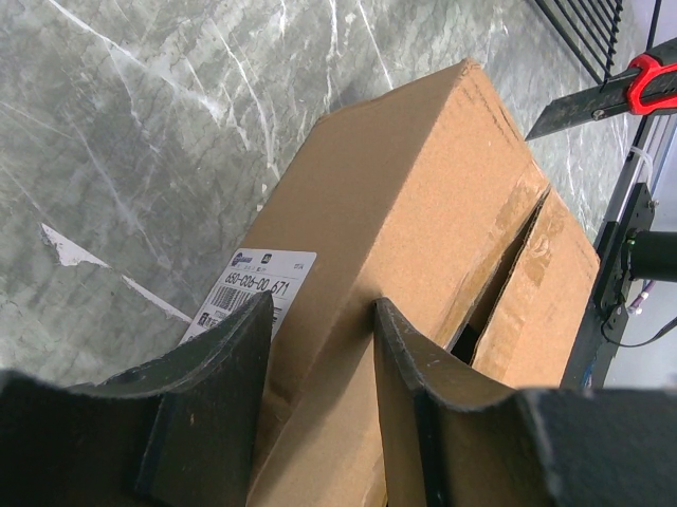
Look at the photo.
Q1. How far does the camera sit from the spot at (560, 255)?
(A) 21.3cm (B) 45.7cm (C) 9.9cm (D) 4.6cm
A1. (A) 21.3cm

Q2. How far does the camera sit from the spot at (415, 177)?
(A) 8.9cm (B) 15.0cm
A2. (B) 15.0cm

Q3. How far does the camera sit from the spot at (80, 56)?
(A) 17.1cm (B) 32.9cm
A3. (A) 17.1cm

